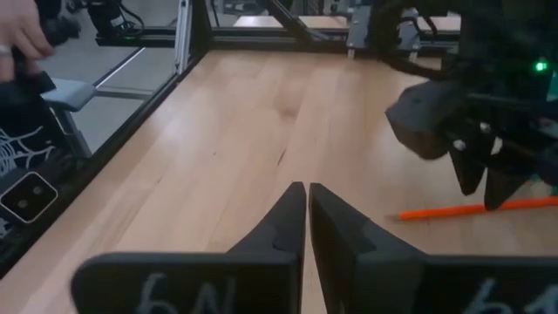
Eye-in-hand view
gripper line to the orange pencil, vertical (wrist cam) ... down: 8.6 cm
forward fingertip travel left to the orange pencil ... 14.9 cm
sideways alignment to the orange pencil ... right: 23.2 cm
